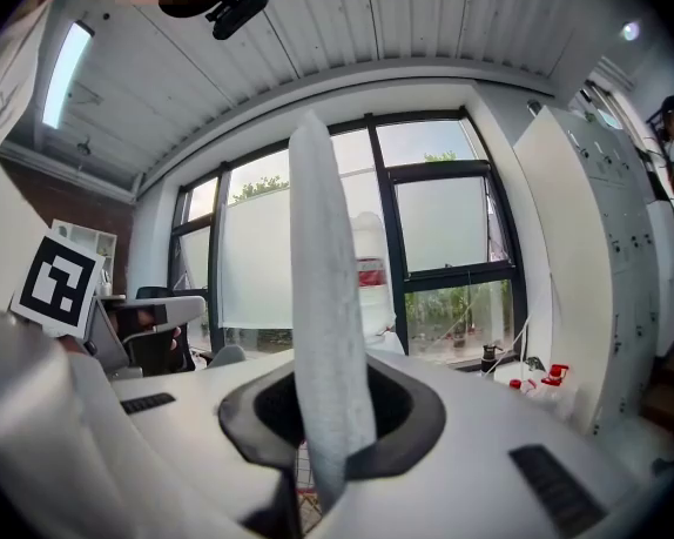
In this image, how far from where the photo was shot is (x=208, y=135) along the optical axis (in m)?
1.29

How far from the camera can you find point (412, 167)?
114.8 cm

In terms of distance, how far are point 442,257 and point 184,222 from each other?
9.065 ft

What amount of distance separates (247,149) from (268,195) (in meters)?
0.66

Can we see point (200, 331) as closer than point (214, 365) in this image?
No

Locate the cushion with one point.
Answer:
(325, 295)

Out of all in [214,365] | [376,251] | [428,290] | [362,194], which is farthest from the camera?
[362,194]

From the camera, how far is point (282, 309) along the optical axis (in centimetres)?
141.1

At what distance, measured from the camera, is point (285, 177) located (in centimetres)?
149.3

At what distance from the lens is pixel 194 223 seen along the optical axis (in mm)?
1701

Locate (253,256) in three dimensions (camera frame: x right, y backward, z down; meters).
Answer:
(-0.762, -1.510, -0.114)

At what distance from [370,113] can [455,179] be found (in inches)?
37.06

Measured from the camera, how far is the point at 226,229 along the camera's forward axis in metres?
1.62

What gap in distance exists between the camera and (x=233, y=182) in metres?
1.67

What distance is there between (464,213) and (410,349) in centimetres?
110.5

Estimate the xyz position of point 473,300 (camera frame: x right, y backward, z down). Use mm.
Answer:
(1002, -1106, 233)

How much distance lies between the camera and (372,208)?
50.18 inches

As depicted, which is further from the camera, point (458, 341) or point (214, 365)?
point (458, 341)
